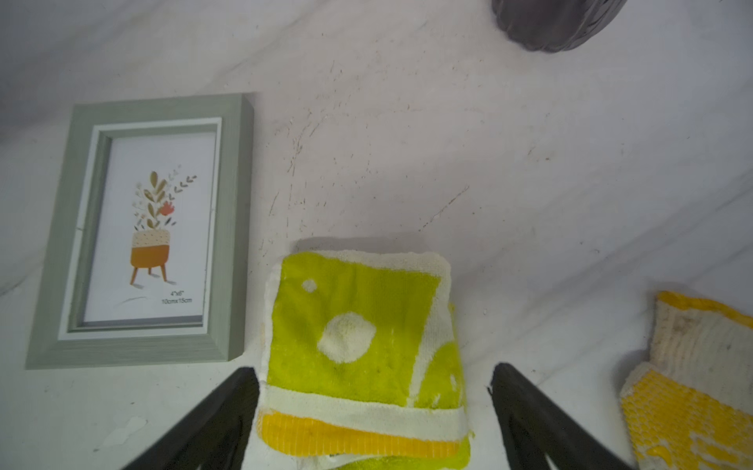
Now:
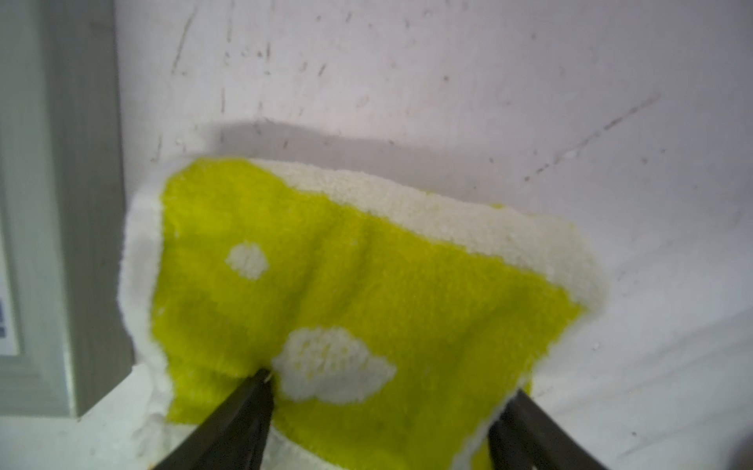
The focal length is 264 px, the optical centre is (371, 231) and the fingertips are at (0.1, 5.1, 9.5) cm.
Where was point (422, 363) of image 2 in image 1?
[386, 322]
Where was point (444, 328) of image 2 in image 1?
[391, 304]
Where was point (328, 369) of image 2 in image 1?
[349, 331]
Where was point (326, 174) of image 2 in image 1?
[338, 252]
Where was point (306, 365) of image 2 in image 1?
[340, 330]
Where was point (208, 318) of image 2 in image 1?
[292, 310]
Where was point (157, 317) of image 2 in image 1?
[274, 309]
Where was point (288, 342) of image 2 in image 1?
[331, 321]
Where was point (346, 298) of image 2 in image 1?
[350, 298]
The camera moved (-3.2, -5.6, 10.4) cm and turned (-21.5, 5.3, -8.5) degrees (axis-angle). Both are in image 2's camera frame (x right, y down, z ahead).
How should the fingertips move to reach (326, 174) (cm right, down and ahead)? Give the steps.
Same point in image 1: (338, 252)
Lens distortion: small, but non-square pixels can throw off triangulation
Depth ≈ 8.4 cm
Right of the camera = (x - centre x) × depth / focal length = (326 - 371) × 8.4 / 264 = -1.4 cm
Down from the camera = (y - centre y) × depth / focal length = (174 - 231) × 8.4 / 264 = -1.8 cm
From the fingertips = (right, down, depth) - fingertips = (-1.4, -1.8, 8.4) - (0.1, 5.1, 9.5) = (-1.5, -6.9, -1.1) cm
Between the fingers? no
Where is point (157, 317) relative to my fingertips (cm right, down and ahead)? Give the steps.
Same point in image 1: (274, 309)
Lens distortion: small
Without the rotation = (274, 309) rotated by (21.5, -5.3, 8.5) degrees = (245, 192)
Disparity in y = 192 - 317 = -125 px
Pixels from centre = 192 - 231 = -39 px
Depth = (focal length × move down - pixels from centre × move ahead) / disparity = (264 × (-5.6) - (-39) × 10.4) / (-125) = (-1478.4 - (-405.6)) / (-125) = -1072.8 / (-125) = 8.6 cm
Right of the camera ≈ -6.9 cm
Down from the camera ≈ 2.6 cm
From the fingertips = (right, down, depth) - fingertips = (-6.9, 2.6, 8.6) - (0.1, 5.1, 9.5) = (-7.0, -2.5, -0.9) cm
Between the fingers? no
